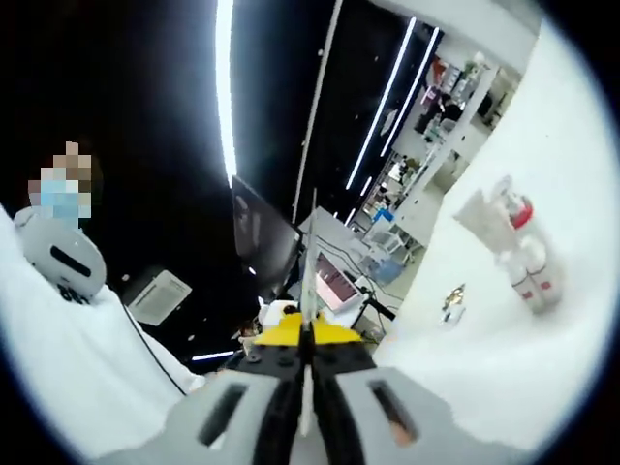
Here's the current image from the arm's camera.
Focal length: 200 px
Depth reading at the point at [202, 179]? In m, please.
Answer:
2.11
Depth to the point at [264, 145], please. In m, please.
Answer:
2.60
Is the distance from the camera to the point at [194, 355] greater than the distance to the point at [149, 312]?
Answer:
Yep
quick check: the point at [372, 78] or the point at [428, 295] closer to cam?
Answer:
point at [428, 295]
Next, the distance between the point at [202, 179] and the point at [149, 312]. In m, please.
Answer:
2.15
depth of the point at [178, 143]
In m, please.
Answer:
1.58
